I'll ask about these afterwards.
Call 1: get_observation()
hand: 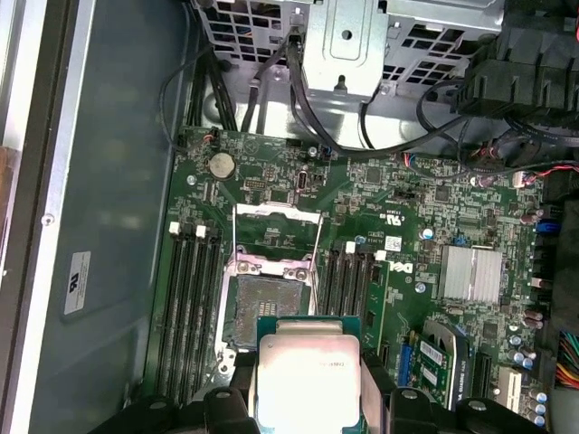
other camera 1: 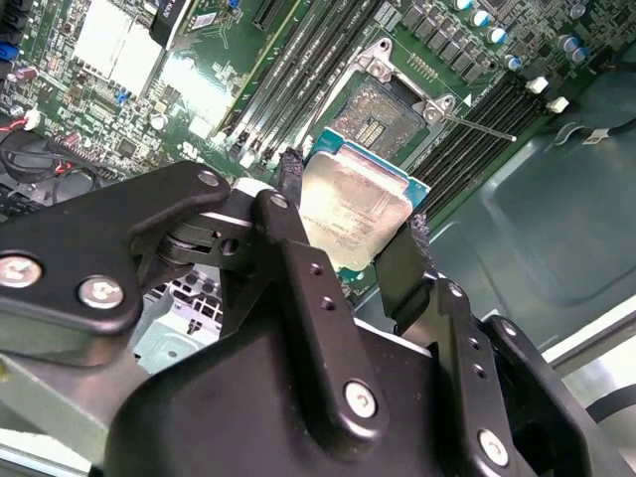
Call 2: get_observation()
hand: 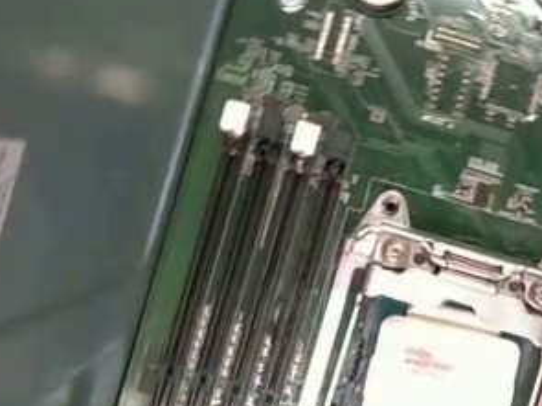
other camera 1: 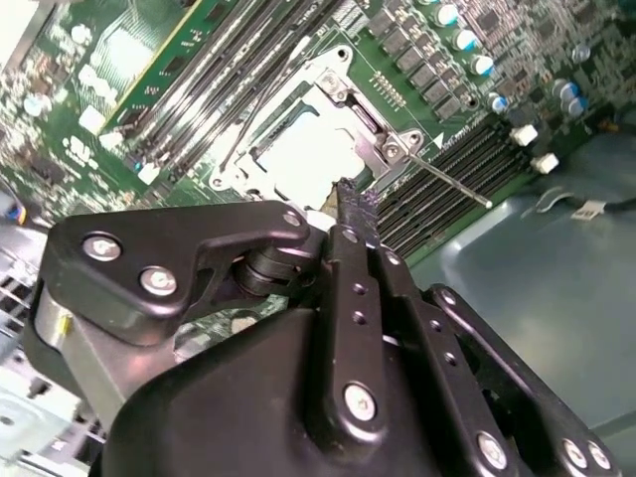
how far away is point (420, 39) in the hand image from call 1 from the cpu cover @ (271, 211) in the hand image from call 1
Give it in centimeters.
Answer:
Close to 16.1 centimeters.
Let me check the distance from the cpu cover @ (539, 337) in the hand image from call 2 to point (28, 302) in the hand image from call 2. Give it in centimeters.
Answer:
Around 14.1 centimeters.
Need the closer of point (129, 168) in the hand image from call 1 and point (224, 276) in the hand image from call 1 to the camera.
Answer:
point (129, 168) in the hand image from call 1
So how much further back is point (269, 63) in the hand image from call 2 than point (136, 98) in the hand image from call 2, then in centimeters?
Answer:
Depth difference is 4.8 centimeters.
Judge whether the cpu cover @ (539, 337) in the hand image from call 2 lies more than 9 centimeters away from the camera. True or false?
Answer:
True
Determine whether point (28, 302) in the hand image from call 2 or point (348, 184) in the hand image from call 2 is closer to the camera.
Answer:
Point (28, 302) in the hand image from call 2 sits closer.
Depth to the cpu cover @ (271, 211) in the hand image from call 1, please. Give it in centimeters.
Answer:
Depth: 29.1 centimeters.
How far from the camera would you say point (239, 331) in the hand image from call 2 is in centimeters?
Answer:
Its depth is about 22.3 centimeters.
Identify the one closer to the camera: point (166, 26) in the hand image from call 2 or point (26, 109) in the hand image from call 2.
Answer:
The nearer one is point (26, 109) in the hand image from call 2.
